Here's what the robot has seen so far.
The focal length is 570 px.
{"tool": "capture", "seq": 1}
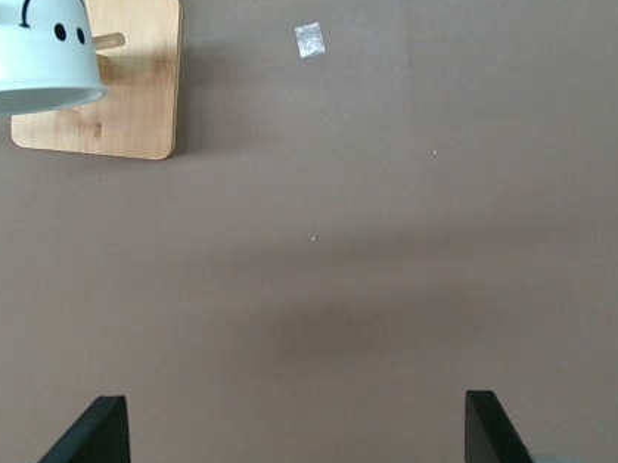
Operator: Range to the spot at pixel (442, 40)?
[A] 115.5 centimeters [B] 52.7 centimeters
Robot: B
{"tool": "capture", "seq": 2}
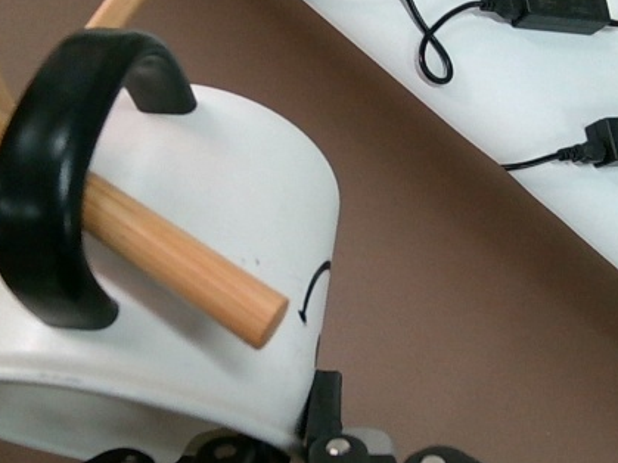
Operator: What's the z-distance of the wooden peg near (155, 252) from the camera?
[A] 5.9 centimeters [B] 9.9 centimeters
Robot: B
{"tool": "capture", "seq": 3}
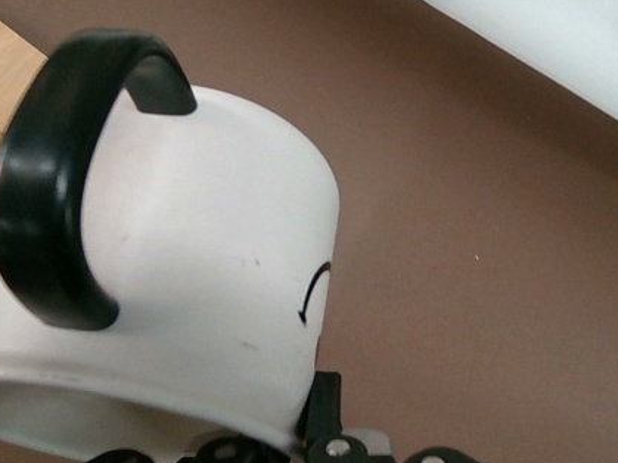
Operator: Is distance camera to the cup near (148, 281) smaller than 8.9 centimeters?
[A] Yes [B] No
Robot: B
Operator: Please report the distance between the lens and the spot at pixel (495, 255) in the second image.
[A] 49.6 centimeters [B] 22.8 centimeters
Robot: A
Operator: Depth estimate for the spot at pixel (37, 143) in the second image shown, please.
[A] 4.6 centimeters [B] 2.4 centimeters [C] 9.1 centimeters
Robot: C
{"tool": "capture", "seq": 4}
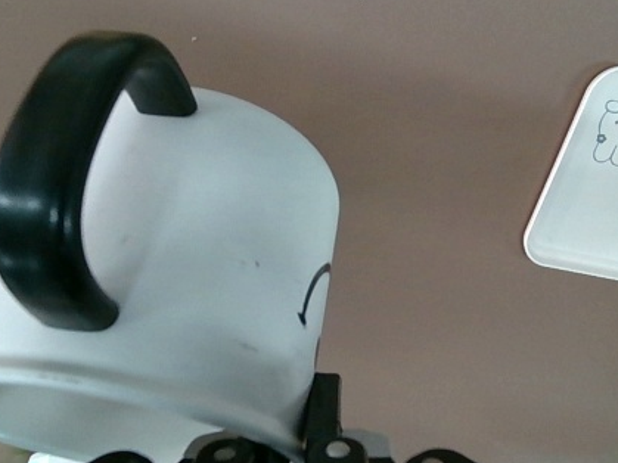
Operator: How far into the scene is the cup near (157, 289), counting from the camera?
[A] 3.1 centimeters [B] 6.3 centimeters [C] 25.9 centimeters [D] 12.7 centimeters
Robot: D
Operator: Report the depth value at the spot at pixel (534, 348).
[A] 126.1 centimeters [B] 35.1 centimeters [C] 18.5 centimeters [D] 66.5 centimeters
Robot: D
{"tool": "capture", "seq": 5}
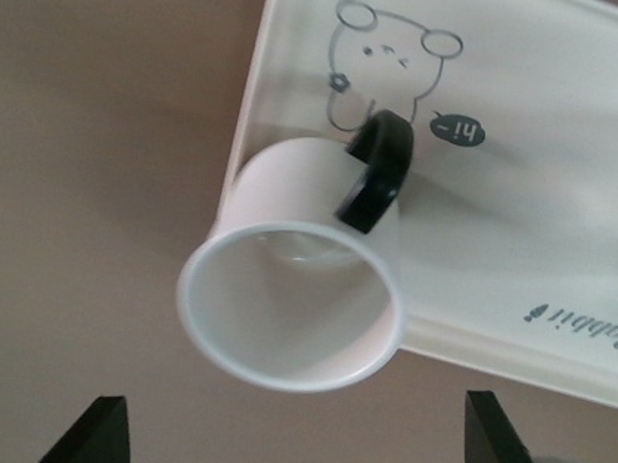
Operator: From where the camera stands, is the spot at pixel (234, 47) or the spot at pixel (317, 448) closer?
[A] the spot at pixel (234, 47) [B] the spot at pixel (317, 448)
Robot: A
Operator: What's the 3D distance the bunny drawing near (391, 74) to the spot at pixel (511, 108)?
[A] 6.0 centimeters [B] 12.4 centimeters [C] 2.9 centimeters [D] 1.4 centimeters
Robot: A
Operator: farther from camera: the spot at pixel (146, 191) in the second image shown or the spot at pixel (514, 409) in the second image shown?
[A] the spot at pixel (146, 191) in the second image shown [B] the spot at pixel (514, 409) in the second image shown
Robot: B
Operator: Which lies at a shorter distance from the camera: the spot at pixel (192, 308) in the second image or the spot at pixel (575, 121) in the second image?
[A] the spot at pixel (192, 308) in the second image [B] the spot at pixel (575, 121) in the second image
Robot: A
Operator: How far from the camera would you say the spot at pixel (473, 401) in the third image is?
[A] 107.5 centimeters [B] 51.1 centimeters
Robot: B
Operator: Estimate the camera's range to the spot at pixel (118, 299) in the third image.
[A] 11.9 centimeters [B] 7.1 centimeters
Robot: A
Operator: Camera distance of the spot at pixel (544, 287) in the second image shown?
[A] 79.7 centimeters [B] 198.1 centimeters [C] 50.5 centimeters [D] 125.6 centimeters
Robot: C
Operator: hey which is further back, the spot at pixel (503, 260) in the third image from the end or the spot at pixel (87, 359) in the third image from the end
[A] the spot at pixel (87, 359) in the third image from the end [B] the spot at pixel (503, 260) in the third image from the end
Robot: B
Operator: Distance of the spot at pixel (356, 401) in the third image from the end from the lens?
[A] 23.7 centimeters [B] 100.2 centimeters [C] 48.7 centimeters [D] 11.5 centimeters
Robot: C
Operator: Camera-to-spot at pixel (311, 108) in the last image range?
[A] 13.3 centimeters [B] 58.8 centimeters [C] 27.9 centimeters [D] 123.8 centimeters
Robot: C
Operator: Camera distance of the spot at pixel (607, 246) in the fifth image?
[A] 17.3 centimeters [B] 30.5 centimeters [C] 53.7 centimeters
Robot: B
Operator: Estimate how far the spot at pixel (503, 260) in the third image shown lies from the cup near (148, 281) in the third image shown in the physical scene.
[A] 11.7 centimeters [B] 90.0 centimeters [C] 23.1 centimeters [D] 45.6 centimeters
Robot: D
